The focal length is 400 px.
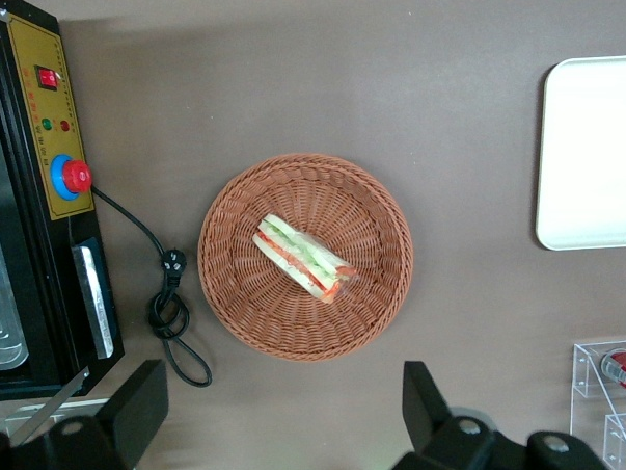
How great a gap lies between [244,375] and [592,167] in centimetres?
60.9

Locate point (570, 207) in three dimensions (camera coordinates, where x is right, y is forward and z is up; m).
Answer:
(0.377, 0.580, 0.040)

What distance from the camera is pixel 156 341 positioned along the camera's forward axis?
2.083 feet

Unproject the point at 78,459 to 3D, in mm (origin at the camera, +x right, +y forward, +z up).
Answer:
(-53, 90, -50)

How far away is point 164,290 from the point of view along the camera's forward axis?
602 mm

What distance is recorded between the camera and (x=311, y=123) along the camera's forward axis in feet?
1.853

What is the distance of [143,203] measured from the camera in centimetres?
59.0

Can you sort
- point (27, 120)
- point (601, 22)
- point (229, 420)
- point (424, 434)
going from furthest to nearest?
point (229, 420) → point (601, 22) → point (27, 120) → point (424, 434)

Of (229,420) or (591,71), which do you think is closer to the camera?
(591,71)

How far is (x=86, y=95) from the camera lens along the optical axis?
560 mm

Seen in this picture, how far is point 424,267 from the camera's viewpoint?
606 millimetres

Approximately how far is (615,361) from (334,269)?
1.590 feet

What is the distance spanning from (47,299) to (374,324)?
41.6 cm

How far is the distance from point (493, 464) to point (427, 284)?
1.748ft

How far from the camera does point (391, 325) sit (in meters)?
0.626

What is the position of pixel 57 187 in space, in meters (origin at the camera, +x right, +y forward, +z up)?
(-0.307, 0.486, 0.057)

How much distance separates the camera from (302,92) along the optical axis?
1.825 feet

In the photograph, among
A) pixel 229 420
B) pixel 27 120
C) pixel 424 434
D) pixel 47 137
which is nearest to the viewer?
pixel 424 434

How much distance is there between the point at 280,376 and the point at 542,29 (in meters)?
0.630

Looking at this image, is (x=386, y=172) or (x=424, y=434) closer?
(x=424, y=434)

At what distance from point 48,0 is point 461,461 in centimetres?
69.1

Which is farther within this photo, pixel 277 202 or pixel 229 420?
pixel 229 420

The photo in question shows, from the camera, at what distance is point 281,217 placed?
1.881 ft
